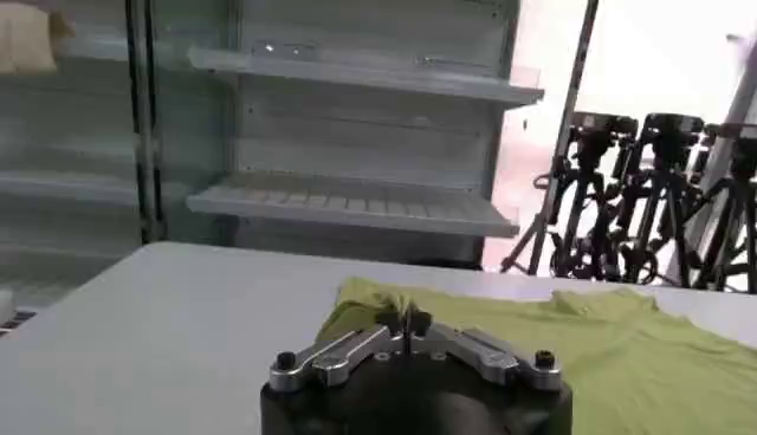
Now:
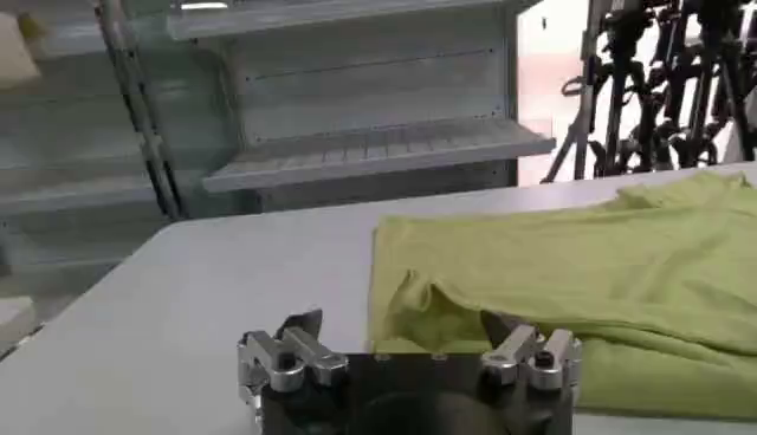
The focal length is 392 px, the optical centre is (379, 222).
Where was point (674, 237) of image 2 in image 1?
[585, 343]
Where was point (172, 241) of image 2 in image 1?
[153, 260]
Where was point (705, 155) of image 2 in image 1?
[648, 265]
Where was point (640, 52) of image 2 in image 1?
[603, 165]
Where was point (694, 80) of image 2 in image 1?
[644, 200]
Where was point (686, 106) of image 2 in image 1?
[635, 220]
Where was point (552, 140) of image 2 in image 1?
[516, 227]
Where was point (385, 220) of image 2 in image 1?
[351, 280]
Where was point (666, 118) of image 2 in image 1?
[618, 227]
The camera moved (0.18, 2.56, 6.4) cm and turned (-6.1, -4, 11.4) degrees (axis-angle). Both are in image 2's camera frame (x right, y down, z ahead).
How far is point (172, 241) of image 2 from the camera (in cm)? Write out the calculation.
Match in image 1: (153, 260)
Lens distortion: small
With the camera's turn undone = (153, 260) rotated by (6.1, 4, -11.4) degrees = (197, 257)
Shift in x = 197 - 172 = 25 px
Pixels from centre = 197 - 379 = -182 px
Depth = (focal length · move right - pixels from centre · move ahead) / shift = (392 · 0.18 - (-182) · 6.4) / 25 = (70.56 - (-1164.8)) / 25 = 1235.36 / 25 = 49.4 cm
